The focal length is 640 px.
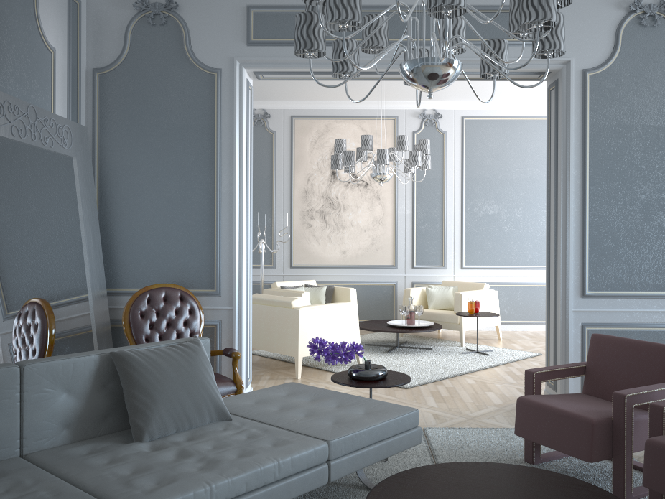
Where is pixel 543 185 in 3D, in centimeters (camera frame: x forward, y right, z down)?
(759, 254, -77)

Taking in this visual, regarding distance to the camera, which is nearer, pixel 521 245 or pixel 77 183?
pixel 77 183

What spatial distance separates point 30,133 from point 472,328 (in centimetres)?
469

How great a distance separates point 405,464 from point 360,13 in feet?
6.97

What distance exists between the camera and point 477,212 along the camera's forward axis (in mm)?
7623

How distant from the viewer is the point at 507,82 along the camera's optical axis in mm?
6583

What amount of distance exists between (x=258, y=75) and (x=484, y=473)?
2.87m

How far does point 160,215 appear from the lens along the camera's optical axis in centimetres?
407

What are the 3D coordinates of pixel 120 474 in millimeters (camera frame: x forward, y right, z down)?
(2016, -663, 704)

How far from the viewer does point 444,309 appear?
709 cm

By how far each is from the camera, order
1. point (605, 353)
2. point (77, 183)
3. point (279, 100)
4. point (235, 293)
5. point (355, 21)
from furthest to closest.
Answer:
point (279, 100), point (235, 293), point (77, 183), point (605, 353), point (355, 21)

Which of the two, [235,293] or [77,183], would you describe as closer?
[77,183]

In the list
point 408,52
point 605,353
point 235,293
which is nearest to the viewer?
point 408,52

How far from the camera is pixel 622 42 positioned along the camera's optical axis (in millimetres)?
3960

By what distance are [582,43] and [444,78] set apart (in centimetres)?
218

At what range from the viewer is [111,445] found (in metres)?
2.29

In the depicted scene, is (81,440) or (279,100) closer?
(81,440)

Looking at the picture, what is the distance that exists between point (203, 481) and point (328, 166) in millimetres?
5967

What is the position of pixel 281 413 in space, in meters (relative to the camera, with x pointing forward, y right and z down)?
(2.72, -0.22, 0.69)

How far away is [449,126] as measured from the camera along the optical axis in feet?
25.0

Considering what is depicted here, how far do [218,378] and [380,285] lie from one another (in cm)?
426

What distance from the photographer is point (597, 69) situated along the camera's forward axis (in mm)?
3953

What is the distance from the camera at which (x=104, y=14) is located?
4057 mm
